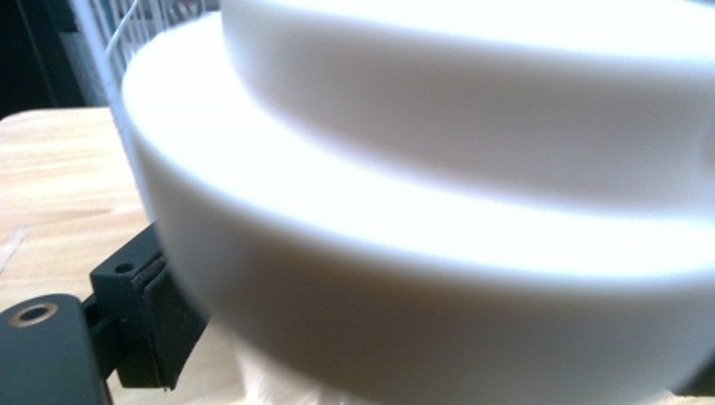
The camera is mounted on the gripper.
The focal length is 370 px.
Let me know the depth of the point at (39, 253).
23.2 centimeters
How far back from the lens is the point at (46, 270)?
22.2 centimeters
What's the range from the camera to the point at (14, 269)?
22.1 centimeters
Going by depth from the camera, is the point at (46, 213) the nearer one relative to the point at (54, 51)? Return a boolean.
True
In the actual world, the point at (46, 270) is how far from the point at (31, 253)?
2.2 centimeters
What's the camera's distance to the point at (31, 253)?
23.1 centimeters
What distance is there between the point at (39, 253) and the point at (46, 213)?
4.5 centimeters
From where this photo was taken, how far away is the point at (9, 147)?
32.4 centimeters
